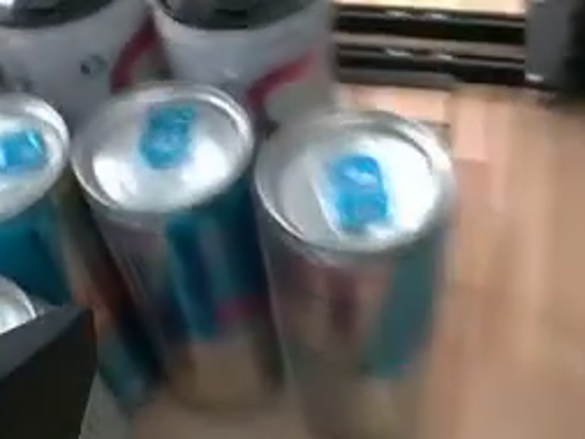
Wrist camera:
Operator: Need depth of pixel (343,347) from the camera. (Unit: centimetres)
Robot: Close to 22.5 centimeters.
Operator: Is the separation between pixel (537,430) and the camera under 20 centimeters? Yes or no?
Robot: No.
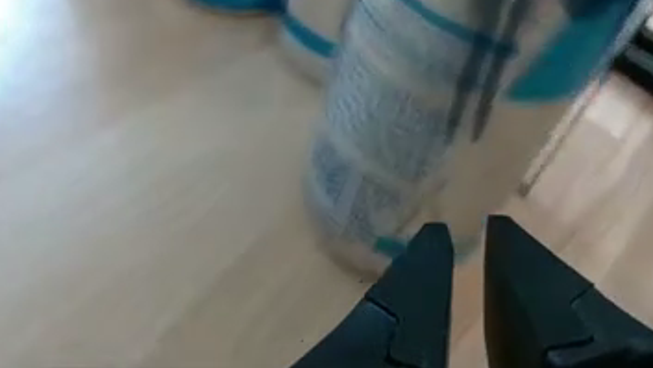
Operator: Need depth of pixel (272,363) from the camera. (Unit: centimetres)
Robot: Close to 13.5 centimeters.
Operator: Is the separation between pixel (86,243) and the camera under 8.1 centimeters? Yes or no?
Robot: No.
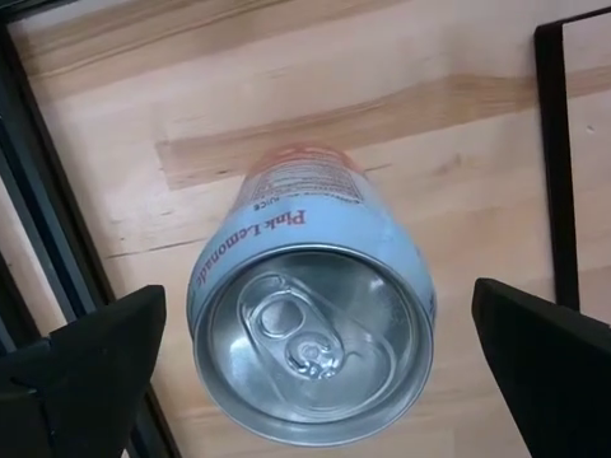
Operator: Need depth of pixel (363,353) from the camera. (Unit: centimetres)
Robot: Close to 9.5 centimeters.
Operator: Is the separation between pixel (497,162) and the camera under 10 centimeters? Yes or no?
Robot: No.
